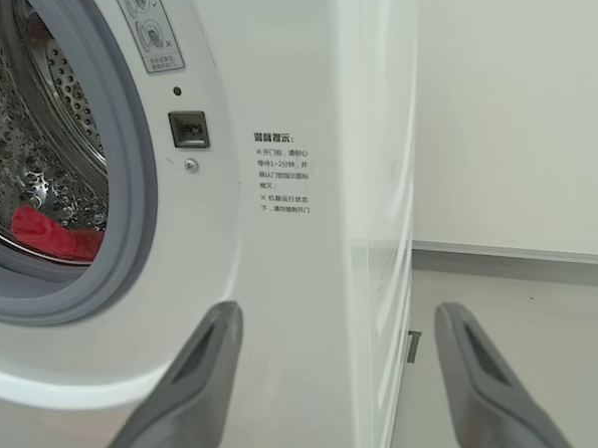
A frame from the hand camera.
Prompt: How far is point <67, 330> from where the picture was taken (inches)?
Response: roughly 15.4 in

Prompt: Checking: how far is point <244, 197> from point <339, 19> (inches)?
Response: roughly 3.9 in

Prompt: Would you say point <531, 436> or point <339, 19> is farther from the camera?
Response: point <339, 19>

